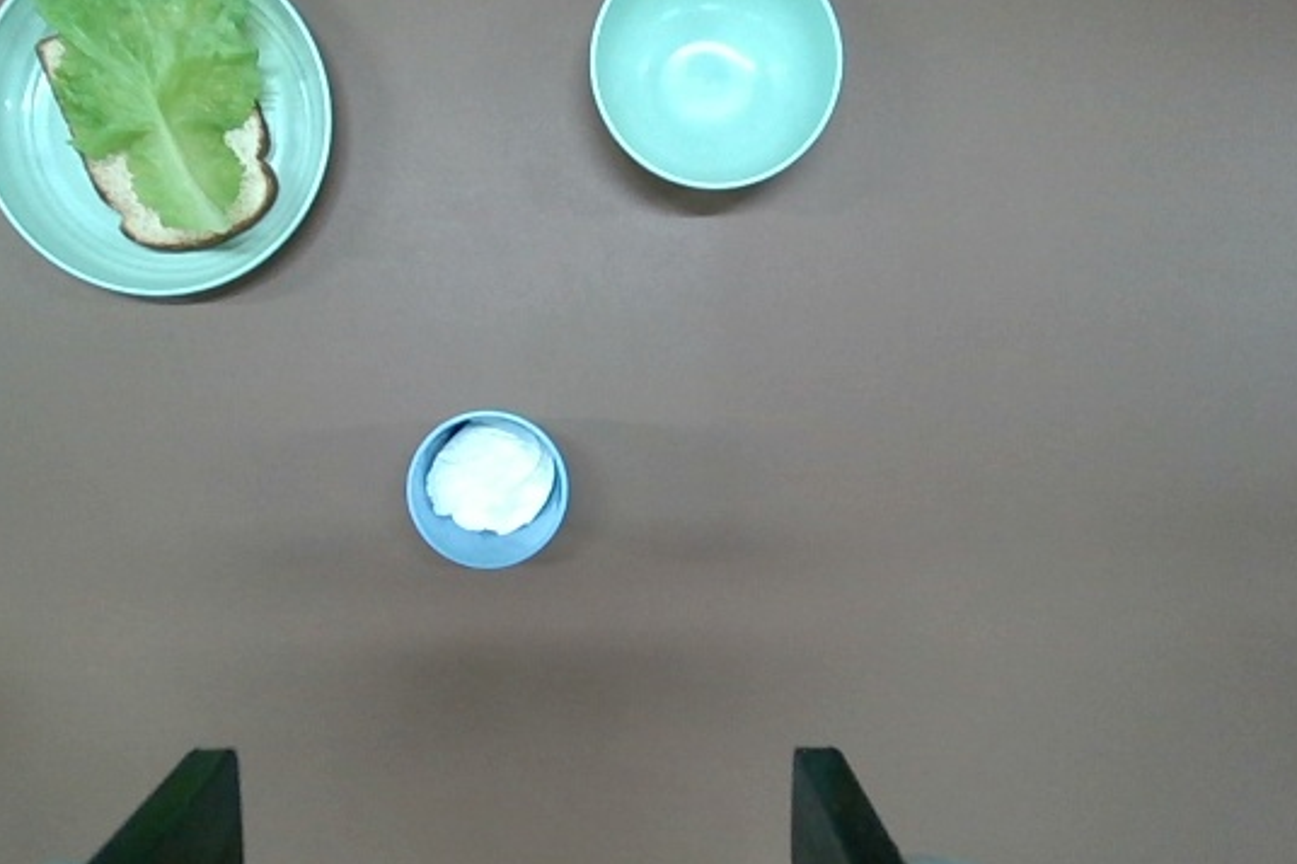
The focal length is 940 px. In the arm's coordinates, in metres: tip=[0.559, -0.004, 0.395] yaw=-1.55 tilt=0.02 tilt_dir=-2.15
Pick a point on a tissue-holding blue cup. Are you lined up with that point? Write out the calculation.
Tissue-holding blue cup: pixel (482, 550)
Going straight down, the gripper lands at: (548, 460)
Offset right in the picture ≈ -0.039 m
Offset up in the picture ≈ -0.053 m
Picture right, in the arm's axes = (cos(yaw), sin(yaw)) = (cos(-1.55), sin(-1.55)) = (0.021, -1.000)
Picture up, in the arm's axes = (-sin(yaw), cos(yaw)) = (1.000, 0.021)
Move = offset right * picture right + offset up * picture up = -0.039 * (0.021, -1.000) + (-0.053) * (1.000, 0.021) = (-0.054, 0.038) m
Goal = tip + move = (0.559, -0.004) + (-0.054, 0.038) = (0.505, 0.034) m
Length of the move = sqrt((-0.054)^2 + 0.038^2) = 0.066 m
Lined up (within 0.02 m)? 0.066 >= 0.02, so no
